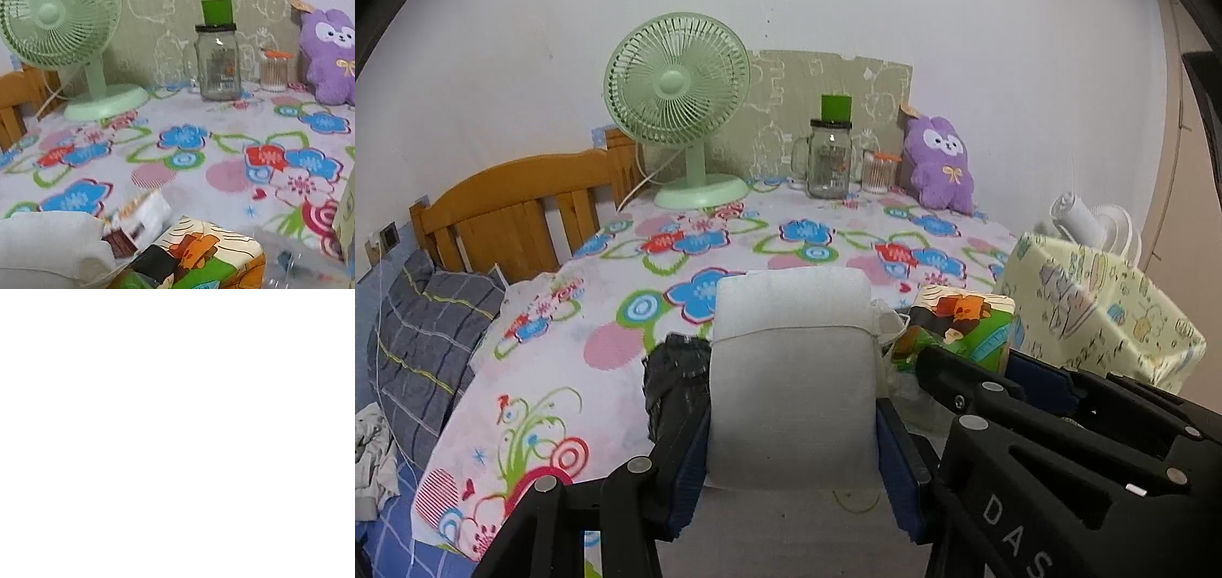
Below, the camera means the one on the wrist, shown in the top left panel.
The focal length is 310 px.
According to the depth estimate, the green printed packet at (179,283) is 0.105 m from the camera.
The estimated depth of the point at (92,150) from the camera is 0.440 m.
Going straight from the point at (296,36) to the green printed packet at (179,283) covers 0.648 m.
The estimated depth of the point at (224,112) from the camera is 0.509 m.
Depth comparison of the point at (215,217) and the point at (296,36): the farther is the point at (296,36).
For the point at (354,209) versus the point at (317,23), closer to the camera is the point at (354,209).
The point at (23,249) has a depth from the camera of 0.126 m.
